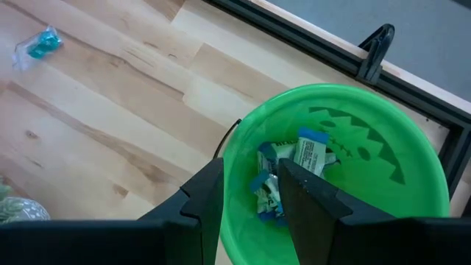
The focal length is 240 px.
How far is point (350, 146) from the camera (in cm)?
24.8
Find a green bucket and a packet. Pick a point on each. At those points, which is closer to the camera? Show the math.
Green bucket: at (390, 170), depth ≈ 20.9 cm
Packet: at (310, 155), depth ≈ 24.4 cm
Compare the depths: 20.9 < 24.4
Answer: green bucket
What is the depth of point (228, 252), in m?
0.168
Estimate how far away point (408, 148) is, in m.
0.186
